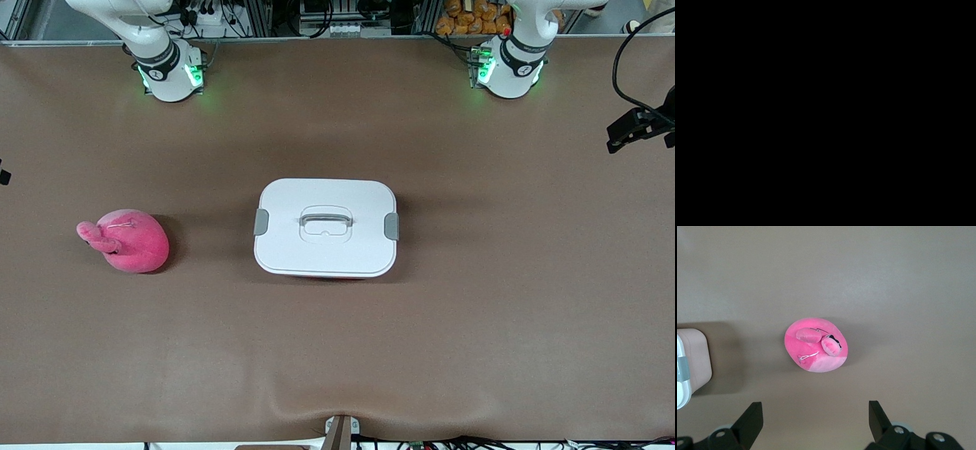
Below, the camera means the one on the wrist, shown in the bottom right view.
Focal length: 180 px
Operator: Along the line the hand is pointing, how far ahead of the fingertips does the toy at (816, 345) lie?
Robot: 27.8 centimeters
